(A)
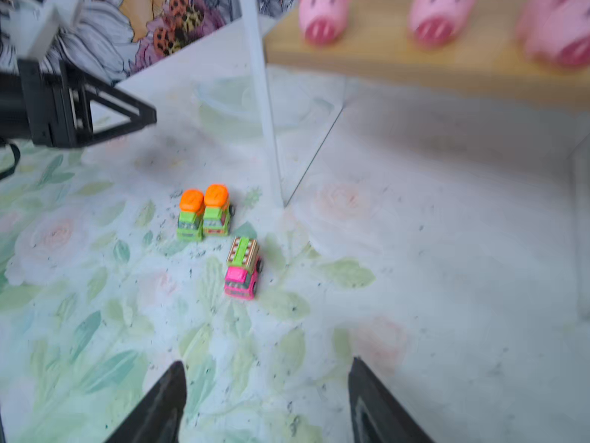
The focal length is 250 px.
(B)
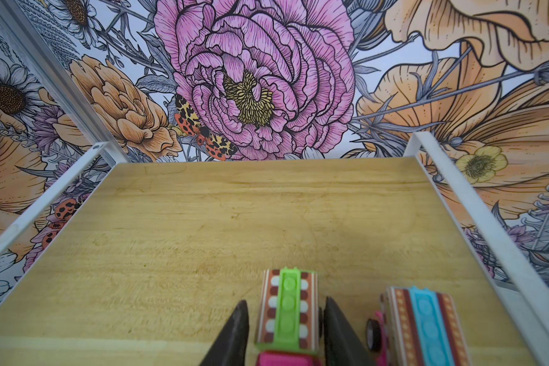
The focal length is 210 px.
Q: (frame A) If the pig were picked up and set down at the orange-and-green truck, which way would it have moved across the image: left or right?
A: left
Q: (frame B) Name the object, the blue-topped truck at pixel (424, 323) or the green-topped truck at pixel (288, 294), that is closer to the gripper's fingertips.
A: green-topped truck
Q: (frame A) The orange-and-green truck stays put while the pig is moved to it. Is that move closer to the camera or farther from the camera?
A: farther
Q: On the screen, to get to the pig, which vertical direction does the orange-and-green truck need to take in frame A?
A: up
